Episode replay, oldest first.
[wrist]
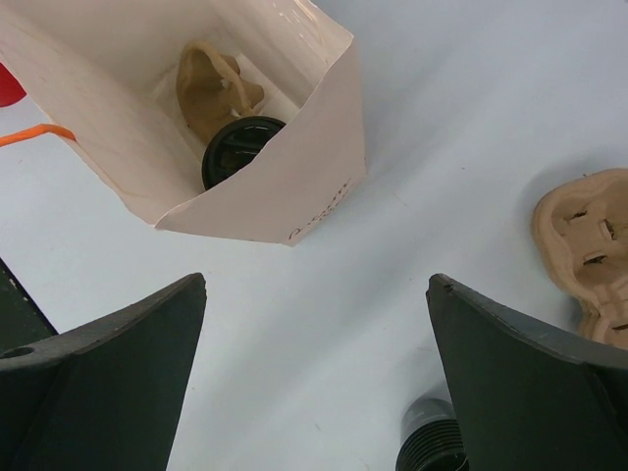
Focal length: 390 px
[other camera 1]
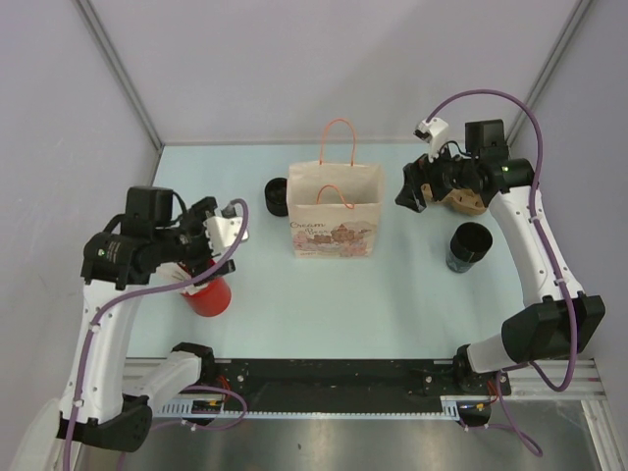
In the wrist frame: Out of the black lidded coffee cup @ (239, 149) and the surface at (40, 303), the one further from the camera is the surface at (40, 303).
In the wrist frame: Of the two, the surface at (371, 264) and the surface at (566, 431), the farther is the surface at (371, 264).
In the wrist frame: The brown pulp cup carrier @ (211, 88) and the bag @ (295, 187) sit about 24.8 cm from each other.
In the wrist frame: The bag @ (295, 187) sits 23.2 cm from the camera.
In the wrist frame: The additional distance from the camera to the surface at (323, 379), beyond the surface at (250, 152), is 9.0 cm.
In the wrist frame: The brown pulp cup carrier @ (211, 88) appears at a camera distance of 41.6 cm.
